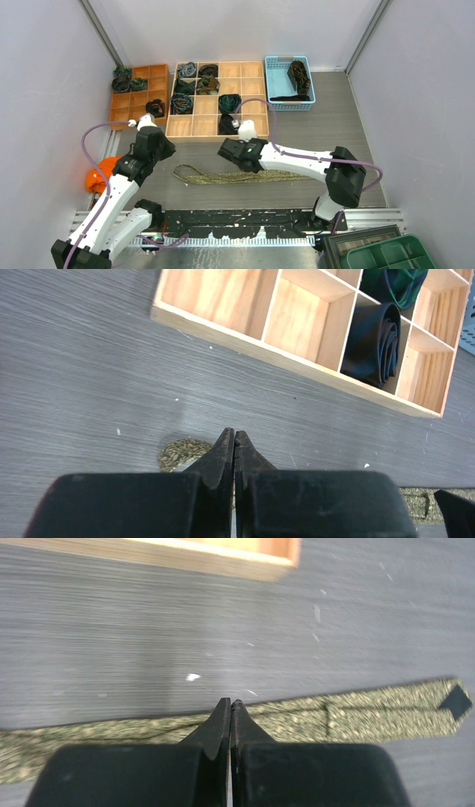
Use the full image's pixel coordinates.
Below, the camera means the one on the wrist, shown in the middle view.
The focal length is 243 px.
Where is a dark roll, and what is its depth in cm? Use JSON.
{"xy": [372, 344], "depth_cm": 28.6}
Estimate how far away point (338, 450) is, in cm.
36.2
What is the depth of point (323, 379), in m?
0.324
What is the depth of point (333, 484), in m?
0.033
